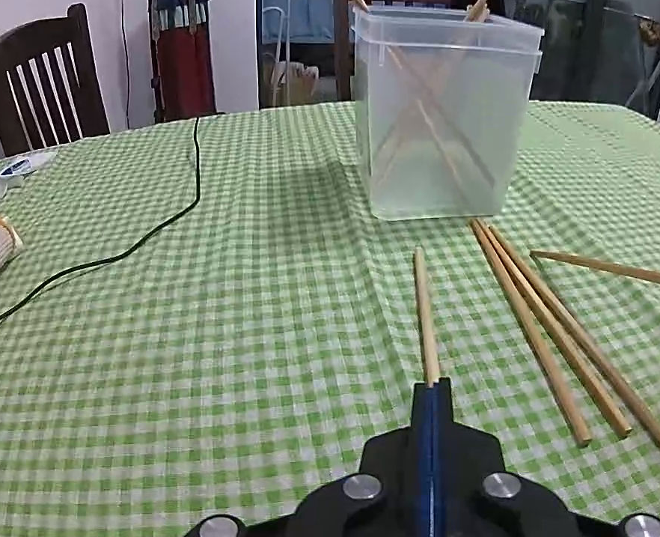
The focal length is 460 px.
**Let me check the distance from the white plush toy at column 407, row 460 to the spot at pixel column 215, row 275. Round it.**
This image doesn't seem to have a white plush toy in it.

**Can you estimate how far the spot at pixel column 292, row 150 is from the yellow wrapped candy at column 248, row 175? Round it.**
I can't spot any yellow wrapped candy.

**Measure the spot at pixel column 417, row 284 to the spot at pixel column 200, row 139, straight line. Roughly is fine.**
It comes to 402 millimetres.

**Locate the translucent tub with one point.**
column 445, row 114

